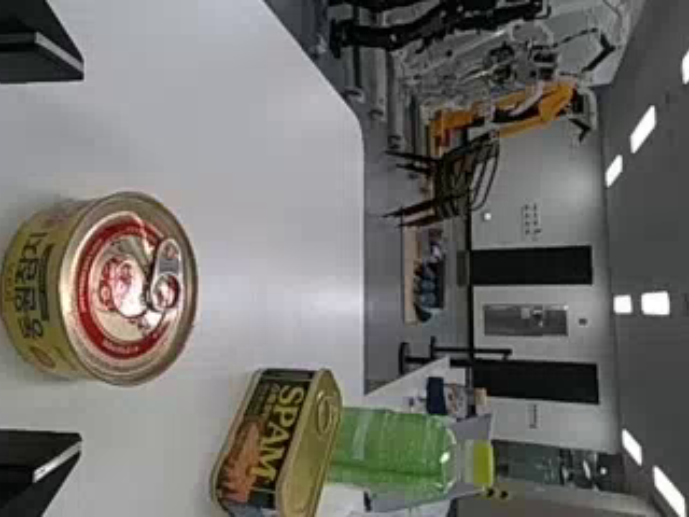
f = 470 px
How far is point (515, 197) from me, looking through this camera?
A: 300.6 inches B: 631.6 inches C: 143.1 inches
A
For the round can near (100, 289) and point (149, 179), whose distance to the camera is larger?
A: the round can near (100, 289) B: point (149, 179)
B
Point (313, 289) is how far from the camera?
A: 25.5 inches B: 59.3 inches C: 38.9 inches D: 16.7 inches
D
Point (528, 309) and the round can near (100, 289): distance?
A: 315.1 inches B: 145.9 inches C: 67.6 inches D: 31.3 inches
A
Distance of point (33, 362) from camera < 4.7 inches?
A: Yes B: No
B
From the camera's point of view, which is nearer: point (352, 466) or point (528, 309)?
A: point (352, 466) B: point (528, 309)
A
